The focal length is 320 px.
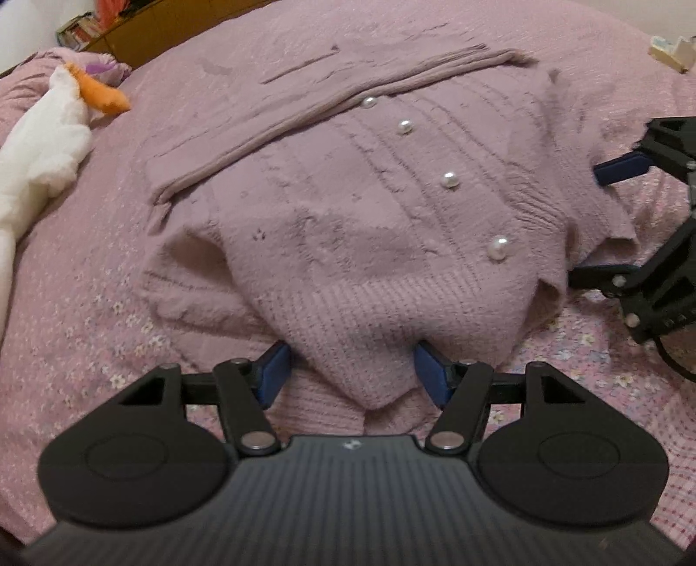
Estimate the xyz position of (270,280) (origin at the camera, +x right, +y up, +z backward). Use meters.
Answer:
(-0.041, -0.005, -0.155)

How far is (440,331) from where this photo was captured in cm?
14.5

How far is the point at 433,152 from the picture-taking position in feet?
0.71

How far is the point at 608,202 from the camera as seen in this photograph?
170 millimetres

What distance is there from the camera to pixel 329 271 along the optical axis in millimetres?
164

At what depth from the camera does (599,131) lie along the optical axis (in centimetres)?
21.1

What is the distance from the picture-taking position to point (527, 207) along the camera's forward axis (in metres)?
0.18

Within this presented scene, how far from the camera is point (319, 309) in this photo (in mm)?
150

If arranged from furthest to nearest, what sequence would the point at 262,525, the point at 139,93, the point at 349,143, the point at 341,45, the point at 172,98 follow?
the point at 139,93, the point at 172,98, the point at 341,45, the point at 349,143, the point at 262,525

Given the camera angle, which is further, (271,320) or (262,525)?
(271,320)

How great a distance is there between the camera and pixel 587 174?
18.4 cm

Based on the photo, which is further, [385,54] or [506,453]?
[385,54]

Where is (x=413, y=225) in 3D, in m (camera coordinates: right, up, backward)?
(0.034, 0.026, -0.184)

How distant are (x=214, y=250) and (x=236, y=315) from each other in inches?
1.54

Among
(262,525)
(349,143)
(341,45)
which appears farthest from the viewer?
(341,45)

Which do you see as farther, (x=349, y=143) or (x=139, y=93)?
(x=139, y=93)

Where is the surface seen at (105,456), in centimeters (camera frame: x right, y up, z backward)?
(-5.1, -3.8, -4.3)

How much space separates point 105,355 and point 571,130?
16.01 inches

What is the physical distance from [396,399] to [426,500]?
0.321 feet

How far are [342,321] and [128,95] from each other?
937mm

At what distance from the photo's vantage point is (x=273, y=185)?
0.22 metres

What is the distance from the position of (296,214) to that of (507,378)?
129 mm

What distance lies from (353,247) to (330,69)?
25.4cm
